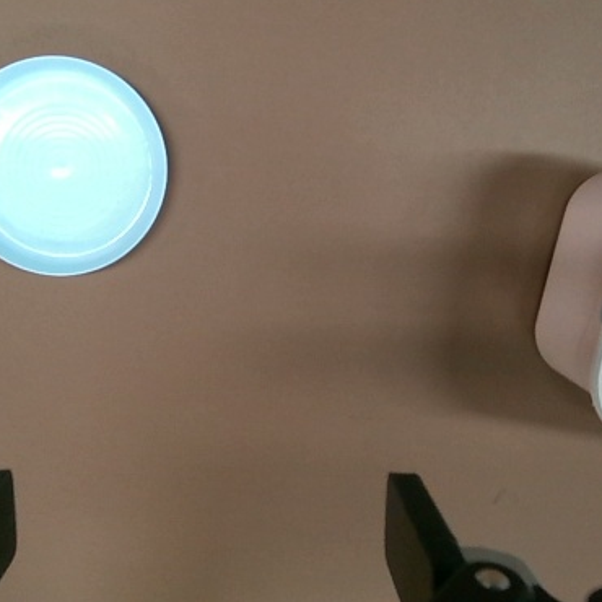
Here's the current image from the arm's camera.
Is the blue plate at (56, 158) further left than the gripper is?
yes
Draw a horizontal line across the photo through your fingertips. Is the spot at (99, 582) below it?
Yes.
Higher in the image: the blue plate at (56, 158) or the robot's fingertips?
The blue plate at (56, 158) is higher in the image.
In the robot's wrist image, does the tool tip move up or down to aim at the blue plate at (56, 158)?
Move the hand up.
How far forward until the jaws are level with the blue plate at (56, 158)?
The blue plate at (56, 158): 39.3 cm.
